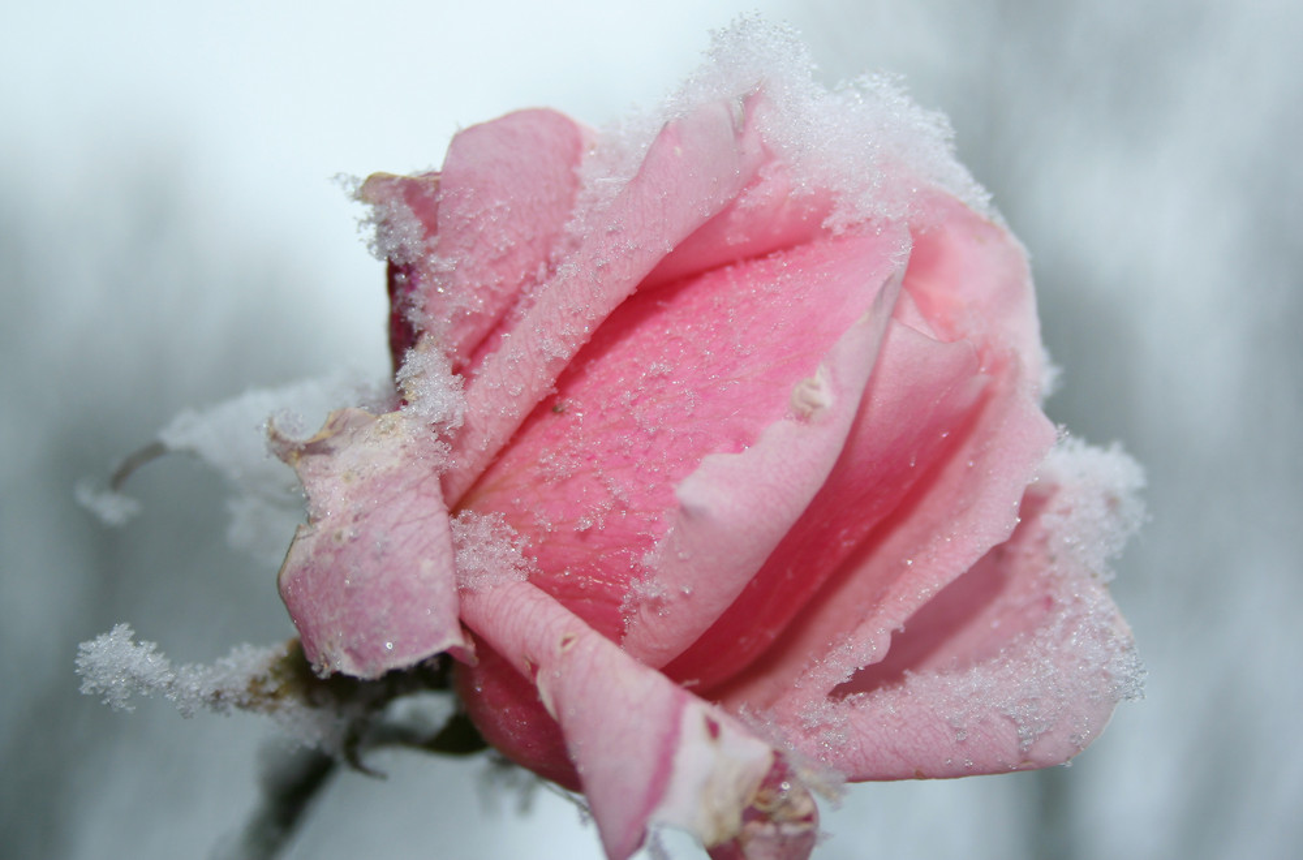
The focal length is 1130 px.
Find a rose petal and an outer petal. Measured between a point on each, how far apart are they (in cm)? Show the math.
Rose petal: at (693, 415), depth ≈ 7.2 cm
Outer petal: at (901, 478), depth ≈ 7.7 cm
Offset across the image ≈ 1.5 cm
Depth offset = 7.7 - 7.2 = 0.5 cm
Straight-line distance = √(offset across the image² + depth offset²) = √(1.5² + 0.5²) = 1.6 cm
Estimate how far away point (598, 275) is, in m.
0.07
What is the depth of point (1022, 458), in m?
0.08
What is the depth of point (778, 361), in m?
0.07
